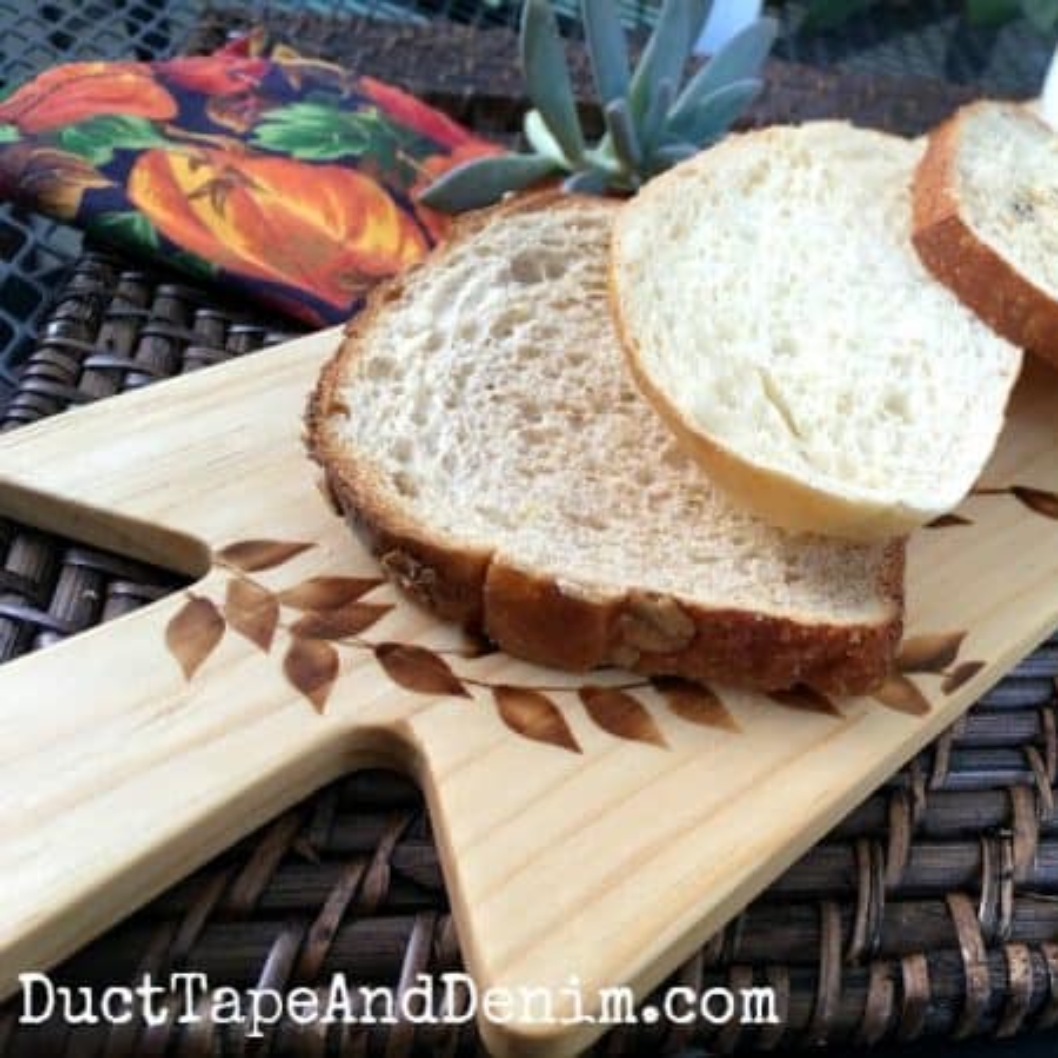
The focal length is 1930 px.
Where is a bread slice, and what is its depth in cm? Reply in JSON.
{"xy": [572, 478], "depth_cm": 38.5}
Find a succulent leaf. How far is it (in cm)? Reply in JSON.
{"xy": [485, 182], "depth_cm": 46.9}
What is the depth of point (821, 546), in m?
0.383
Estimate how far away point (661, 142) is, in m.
0.483
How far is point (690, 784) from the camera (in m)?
0.341
